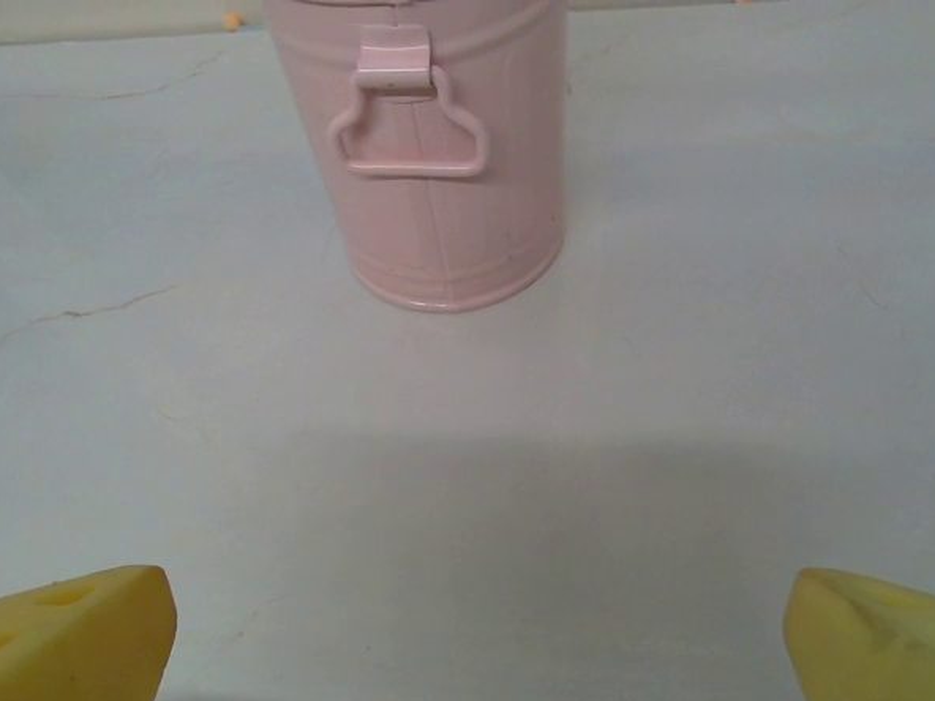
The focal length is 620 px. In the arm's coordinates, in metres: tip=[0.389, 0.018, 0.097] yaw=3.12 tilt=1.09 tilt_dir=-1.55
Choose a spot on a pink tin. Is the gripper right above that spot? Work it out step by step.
Pink tin: pixel (443, 174)
Going straight down, the gripper lands at: (505, 692)
Error right in the picture ≈ -0.012 m
Error up in the picture ≈ 0.127 m
Picture right, in the arm's axes = (cos(yaw), sin(yaw)) = (cos(3.12), sin(3.12)) = (-1.000, 0.022)
Picture up, in the arm's axes = (-sin(yaw), cos(yaw)) = (-0.022, -1.000)
Move = error right × picture right + error up × picture up = -0.012 × (-1.000, 0.022) + 0.127 × (-0.022, -1.000) = (0.009, -0.127) m
New position = tip + move = (0.389, 0.018) + (0.009, -0.127) = (0.398, -0.109) m
Length of the move = √(0.009² + (-0.127)²) = 0.127 m
Lined up (within 0.02 m)? 0.127 ≥ 0.02, so no
